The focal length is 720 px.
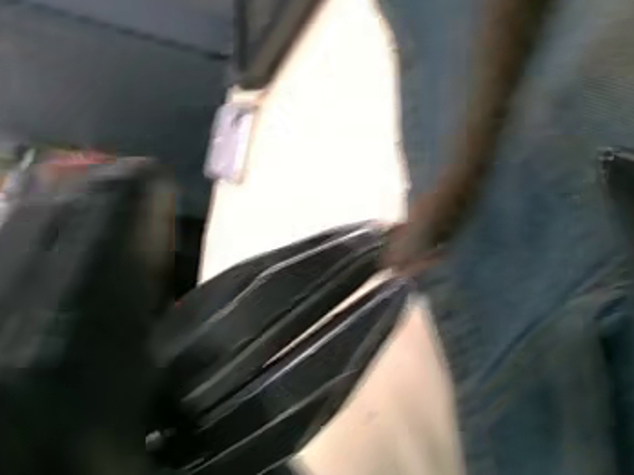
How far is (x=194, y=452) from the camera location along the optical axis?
5.53 inches

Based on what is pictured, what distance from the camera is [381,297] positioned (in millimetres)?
146

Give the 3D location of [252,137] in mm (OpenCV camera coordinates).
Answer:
(-60, -95, 666)

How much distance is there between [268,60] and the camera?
0.600m

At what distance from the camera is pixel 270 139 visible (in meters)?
0.615

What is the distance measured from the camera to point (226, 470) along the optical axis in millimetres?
139

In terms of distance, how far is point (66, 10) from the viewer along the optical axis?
2.937ft

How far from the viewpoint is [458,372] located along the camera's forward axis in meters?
0.233

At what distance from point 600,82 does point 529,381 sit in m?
0.084

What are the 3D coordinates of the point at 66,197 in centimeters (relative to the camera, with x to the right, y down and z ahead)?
(-2.8, -0.5, 8.0)

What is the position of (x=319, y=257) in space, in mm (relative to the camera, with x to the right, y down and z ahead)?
(1, 4, 153)

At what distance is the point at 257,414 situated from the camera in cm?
13.7

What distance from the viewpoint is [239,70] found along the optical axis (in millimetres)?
622

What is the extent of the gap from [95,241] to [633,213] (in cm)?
6.7

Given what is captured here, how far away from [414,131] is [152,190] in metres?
0.237

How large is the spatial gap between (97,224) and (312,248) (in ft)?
0.269

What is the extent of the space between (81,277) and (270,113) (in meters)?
0.571

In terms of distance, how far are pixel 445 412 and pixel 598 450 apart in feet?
0.286
